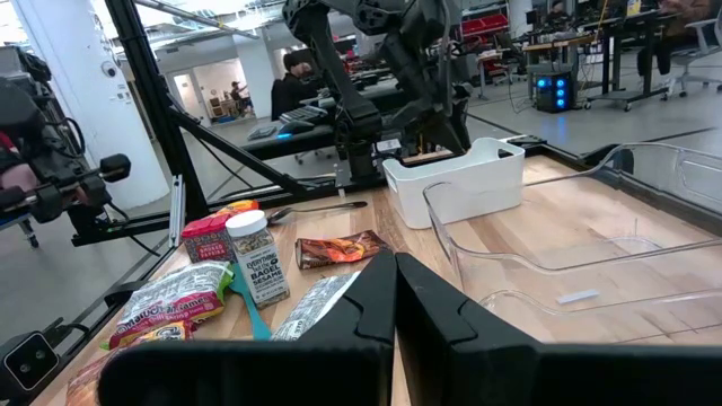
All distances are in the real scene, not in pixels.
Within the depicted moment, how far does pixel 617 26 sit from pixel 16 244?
6538mm

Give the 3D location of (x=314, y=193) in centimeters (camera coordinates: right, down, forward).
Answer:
(-9.9, -2.5, 76.9)

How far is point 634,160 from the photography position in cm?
57.8

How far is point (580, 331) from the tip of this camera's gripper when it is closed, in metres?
0.283

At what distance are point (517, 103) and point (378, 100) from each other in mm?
4199

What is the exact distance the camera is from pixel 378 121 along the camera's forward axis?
726 millimetres

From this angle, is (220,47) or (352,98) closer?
(352,98)

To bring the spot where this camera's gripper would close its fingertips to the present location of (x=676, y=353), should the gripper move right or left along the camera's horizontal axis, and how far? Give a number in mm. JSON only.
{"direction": "right", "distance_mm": 19}

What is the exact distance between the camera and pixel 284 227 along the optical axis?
0.662 metres

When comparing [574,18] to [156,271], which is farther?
[574,18]

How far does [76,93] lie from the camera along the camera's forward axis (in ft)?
10.884

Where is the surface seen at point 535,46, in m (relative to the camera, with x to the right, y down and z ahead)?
(1.992, -1.816, 4.157)

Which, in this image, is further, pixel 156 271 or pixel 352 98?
pixel 352 98

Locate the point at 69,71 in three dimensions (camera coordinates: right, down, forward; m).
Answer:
(-2.632, -1.205, 3.261)

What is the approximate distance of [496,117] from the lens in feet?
14.760

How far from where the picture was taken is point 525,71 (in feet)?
15.289

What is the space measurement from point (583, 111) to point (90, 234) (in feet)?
15.080

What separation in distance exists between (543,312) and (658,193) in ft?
0.957

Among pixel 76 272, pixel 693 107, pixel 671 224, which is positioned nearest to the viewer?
pixel 671 224

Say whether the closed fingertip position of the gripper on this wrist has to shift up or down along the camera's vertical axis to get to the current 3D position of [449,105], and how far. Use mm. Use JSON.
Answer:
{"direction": "up", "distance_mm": 164}

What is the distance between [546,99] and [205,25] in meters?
4.042

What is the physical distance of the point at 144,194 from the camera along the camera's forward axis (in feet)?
12.126

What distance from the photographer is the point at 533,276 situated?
0.390m

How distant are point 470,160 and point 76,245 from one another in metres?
0.845

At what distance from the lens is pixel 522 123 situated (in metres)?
4.082

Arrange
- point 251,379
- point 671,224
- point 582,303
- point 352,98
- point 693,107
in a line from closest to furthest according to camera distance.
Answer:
point 251,379, point 582,303, point 671,224, point 352,98, point 693,107

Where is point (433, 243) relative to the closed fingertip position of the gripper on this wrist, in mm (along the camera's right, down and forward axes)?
(88, 33, 391)
